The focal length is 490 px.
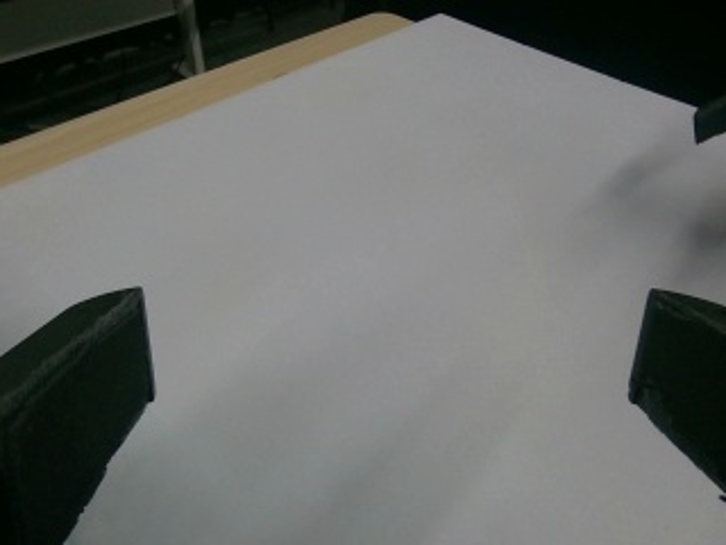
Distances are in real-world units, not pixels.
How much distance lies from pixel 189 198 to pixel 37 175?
0.413 feet

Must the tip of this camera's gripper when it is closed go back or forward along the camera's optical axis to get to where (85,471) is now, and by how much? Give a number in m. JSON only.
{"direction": "back", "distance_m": 0.049}

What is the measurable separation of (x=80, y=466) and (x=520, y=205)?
382 mm

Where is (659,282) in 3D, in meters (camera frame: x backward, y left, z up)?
(-0.351, -0.208, -0.007)

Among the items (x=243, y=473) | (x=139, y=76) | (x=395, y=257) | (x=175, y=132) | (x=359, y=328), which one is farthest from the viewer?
(x=139, y=76)

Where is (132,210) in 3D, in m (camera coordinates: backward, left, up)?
(-0.366, 0.175, 0.047)

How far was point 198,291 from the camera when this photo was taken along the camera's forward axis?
318 mm

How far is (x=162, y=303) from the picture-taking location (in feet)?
1.015

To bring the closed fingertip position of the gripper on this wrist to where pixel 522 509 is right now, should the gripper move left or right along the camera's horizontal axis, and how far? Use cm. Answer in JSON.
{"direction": "right", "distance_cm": 7.1}

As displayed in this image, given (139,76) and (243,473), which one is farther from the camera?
(139,76)

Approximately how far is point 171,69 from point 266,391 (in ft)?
6.451

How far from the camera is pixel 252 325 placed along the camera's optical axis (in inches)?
11.88

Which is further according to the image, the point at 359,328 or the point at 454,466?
the point at 359,328

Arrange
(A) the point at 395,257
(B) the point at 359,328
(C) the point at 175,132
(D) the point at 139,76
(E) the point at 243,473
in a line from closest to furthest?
(E) the point at 243,473
(B) the point at 359,328
(A) the point at 395,257
(C) the point at 175,132
(D) the point at 139,76

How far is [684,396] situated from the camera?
8.0 cm

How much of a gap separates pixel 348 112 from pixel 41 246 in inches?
11.38

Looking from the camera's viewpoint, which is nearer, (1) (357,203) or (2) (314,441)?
(2) (314,441)

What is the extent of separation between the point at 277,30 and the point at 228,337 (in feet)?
7.285

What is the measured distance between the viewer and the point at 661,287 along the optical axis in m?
0.349

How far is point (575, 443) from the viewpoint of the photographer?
0.264 metres

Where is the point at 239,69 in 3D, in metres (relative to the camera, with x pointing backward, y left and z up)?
(-0.567, 0.144, 0.236)

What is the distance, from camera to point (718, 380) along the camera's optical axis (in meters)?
0.075

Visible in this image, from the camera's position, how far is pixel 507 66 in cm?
56.2

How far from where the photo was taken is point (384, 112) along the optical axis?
483 mm

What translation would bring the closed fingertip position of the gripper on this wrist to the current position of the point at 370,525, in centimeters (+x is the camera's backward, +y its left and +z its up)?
(-11.4, 0.2, -11.0)

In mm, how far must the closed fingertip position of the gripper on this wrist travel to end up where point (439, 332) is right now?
200

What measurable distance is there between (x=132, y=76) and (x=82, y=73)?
0.627 feet
